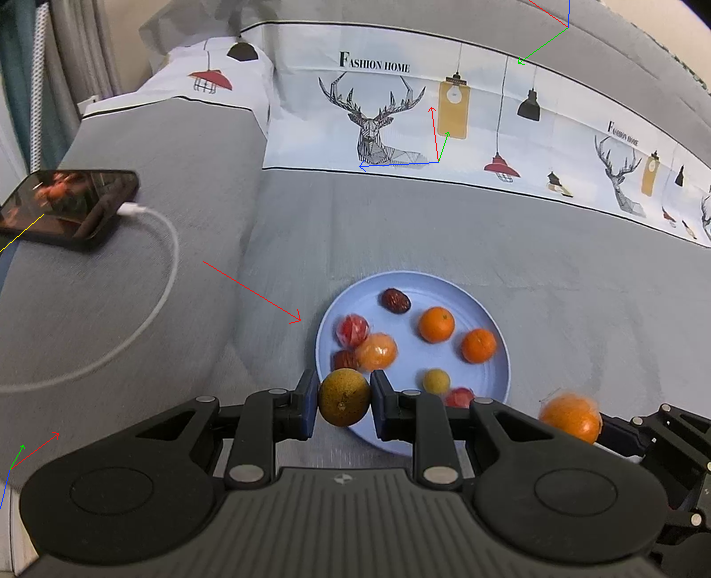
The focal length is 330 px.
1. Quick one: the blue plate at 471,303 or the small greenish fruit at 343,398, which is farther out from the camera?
the blue plate
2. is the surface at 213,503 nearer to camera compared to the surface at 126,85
yes
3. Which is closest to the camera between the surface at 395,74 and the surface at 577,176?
the surface at 395,74
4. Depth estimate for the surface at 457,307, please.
35.2 cm
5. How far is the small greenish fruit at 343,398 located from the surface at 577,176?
73.5 cm
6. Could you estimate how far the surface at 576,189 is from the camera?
54.7 cm
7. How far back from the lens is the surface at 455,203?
47.6 cm
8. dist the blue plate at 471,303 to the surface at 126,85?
99.5 cm
